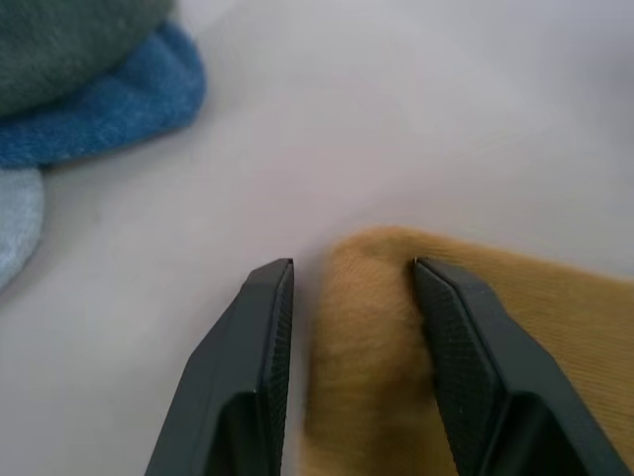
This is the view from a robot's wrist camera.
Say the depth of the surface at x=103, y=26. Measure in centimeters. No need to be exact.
11

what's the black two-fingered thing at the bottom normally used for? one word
Gripping

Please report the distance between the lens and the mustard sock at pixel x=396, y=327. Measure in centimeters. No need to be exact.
9

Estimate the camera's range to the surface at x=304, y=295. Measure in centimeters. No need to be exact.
9

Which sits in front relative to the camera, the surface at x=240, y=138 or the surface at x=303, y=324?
surface at x=303, y=324

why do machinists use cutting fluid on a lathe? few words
To cool and lubricate the cut

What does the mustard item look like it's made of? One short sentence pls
It looks like soft fabric.

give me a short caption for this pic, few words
Black jaws around mustard cloth

